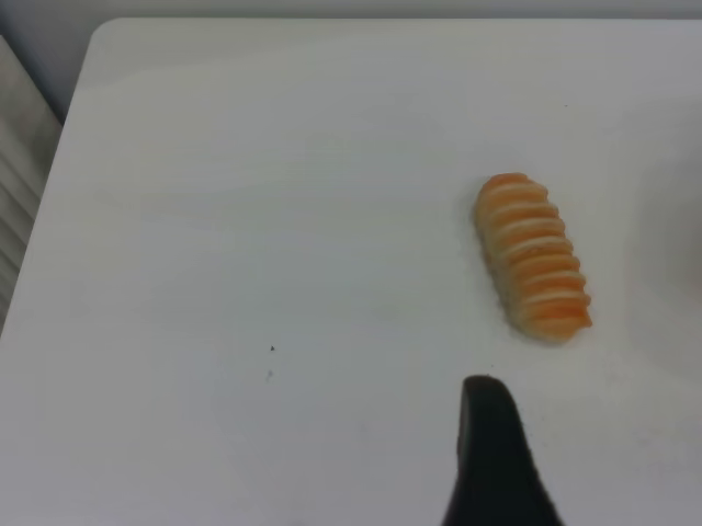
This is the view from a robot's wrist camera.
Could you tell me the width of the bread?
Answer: 62 millimeters
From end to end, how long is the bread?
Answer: 144 millimeters
